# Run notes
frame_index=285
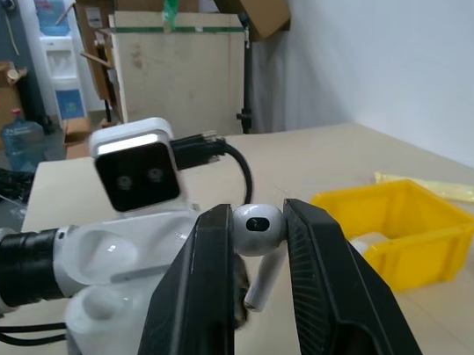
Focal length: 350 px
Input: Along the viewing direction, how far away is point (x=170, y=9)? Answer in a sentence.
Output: The depth is 98.5cm.
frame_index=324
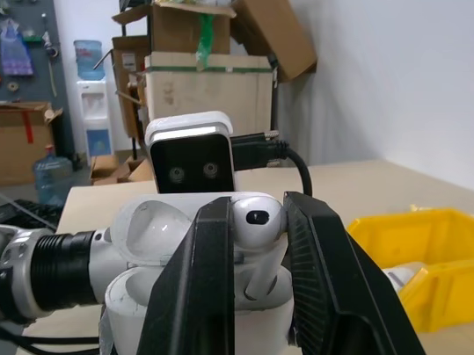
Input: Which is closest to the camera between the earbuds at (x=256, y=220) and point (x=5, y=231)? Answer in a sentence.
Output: Pretty sure it's the earbuds at (x=256, y=220).
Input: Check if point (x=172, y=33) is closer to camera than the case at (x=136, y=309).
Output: No
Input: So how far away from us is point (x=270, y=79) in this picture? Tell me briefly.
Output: Somewhere near 115.7cm.
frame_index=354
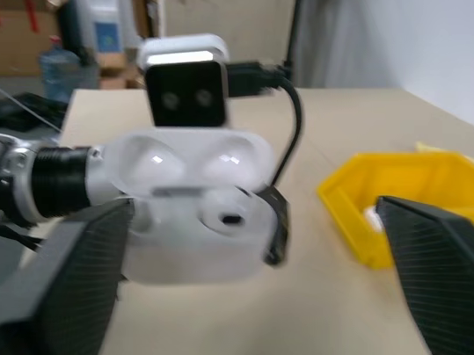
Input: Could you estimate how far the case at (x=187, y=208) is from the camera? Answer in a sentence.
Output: That's 13.7cm.
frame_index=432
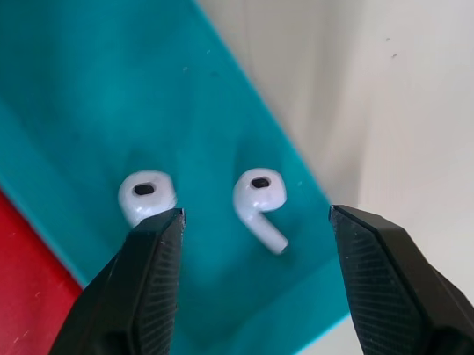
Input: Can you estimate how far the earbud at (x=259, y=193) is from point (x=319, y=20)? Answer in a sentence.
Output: The distance is about 8.3cm.
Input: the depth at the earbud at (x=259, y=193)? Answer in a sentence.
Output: I'd say 13.0cm.
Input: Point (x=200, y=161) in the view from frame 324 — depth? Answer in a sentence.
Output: That's 17.4cm.
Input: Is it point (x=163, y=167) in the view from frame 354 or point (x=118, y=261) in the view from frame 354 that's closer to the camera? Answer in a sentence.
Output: It looks like point (x=118, y=261) in the view from frame 354 is nearer.
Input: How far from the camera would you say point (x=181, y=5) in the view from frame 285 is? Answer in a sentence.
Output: I'd say 101.6cm.
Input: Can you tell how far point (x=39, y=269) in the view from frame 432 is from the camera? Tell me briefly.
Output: Depth: 11.2cm.
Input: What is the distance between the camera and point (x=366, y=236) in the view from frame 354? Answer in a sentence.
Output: That's 34.3cm.
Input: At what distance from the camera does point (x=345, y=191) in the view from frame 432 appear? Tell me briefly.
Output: 15.6cm.
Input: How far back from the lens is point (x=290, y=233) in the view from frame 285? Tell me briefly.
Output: Around 9.1cm.
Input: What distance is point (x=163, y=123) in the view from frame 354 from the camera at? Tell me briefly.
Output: 17.8cm from the camera.
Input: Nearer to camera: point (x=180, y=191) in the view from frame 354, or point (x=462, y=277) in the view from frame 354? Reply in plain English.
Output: Point (x=462, y=277) in the view from frame 354, by the look of it.
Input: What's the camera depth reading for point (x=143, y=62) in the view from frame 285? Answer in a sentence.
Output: It's about 103.4cm away.
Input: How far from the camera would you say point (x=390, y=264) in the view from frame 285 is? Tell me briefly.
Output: 32.4cm.
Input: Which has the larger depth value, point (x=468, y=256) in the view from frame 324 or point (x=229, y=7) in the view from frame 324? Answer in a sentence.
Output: Point (x=229, y=7) in the view from frame 324 is the more distant one.
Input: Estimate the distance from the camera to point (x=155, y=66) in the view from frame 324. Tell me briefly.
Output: 101.8cm from the camera.
